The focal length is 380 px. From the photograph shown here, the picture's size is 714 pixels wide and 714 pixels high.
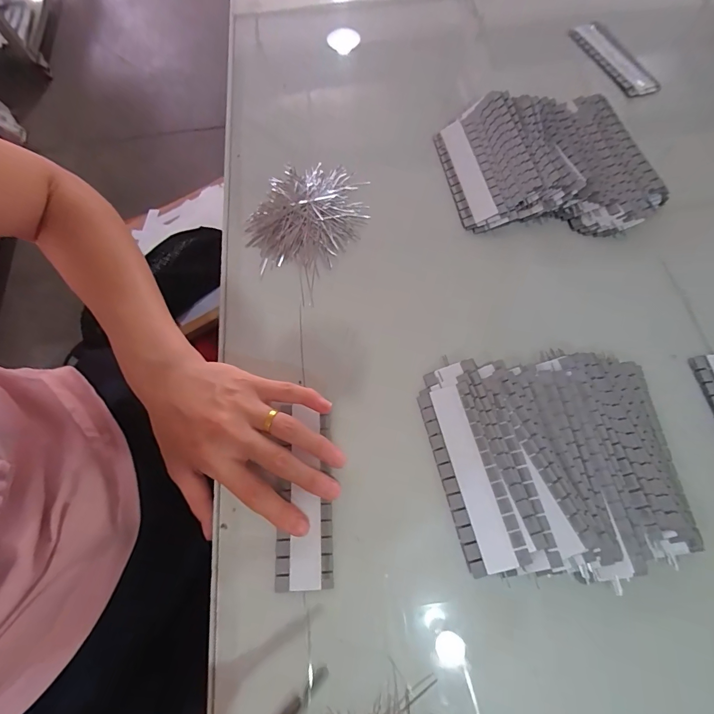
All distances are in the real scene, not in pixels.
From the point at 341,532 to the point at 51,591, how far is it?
0.733 feet

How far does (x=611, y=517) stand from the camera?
24.7cm

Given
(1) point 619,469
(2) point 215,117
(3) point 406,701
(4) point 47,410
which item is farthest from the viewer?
(2) point 215,117

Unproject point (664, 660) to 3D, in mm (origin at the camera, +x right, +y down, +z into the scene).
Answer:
(190, 187, 230)

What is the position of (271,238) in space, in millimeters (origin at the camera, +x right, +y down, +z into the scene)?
(-79, -111, 358)

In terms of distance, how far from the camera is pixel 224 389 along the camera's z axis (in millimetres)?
279

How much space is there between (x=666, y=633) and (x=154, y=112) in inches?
90.94

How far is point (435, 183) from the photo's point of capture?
38.2 cm

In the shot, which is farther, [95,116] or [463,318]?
[95,116]

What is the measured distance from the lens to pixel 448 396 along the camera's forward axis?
288mm

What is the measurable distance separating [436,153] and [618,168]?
17.2 cm

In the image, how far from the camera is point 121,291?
0.31 meters

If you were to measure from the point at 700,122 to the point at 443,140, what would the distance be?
17.22 inches

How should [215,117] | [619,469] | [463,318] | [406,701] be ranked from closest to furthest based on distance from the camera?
[406,701]
[619,469]
[463,318]
[215,117]

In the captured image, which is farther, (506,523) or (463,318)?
(463,318)

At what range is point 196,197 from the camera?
2.489 ft

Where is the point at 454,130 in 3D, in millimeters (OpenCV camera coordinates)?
(102, -234, 391)

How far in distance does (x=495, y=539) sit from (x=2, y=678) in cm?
35.8

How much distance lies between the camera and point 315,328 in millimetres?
332

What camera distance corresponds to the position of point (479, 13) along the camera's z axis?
49.8 cm

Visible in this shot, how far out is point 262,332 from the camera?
0.33 meters

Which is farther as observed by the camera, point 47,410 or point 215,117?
point 215,117

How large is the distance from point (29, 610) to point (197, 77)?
208.3 centimetres
